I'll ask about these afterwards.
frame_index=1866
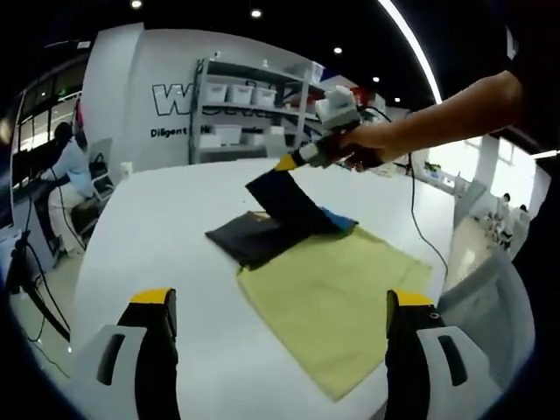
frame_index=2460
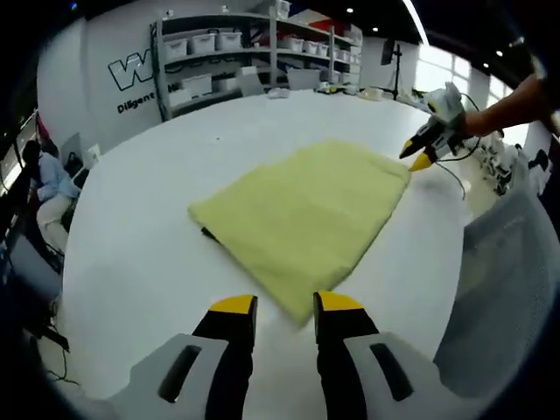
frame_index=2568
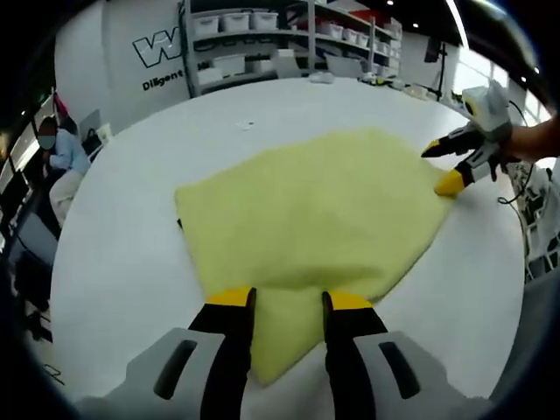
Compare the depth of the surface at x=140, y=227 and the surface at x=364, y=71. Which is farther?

the surface at x=364, y=71

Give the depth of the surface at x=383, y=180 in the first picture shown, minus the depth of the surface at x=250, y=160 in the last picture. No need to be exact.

96 centimetres

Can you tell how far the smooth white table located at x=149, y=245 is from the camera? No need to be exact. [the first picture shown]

31 centimetres

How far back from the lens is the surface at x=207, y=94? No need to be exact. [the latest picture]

68 centimetres

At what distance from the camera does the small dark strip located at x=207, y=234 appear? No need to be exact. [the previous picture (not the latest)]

22 centimetres

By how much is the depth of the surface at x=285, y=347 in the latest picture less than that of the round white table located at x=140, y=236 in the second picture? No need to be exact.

12 centimetres

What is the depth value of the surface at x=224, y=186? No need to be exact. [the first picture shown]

67 centimetres

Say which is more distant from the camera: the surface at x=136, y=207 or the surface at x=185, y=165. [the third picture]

the surface at x=185, y=165

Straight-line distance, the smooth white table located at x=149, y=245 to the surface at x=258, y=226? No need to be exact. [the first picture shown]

25 centimetres

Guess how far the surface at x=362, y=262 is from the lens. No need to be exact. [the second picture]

19 centimetres

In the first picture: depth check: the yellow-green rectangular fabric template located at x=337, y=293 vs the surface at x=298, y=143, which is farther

the surface at x=298, y=143

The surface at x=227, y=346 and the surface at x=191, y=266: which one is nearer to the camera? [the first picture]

the surface at x=227, y=346

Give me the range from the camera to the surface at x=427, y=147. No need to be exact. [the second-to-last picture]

27 centimetres

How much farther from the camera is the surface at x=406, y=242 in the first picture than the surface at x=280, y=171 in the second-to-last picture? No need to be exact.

11 centimetres

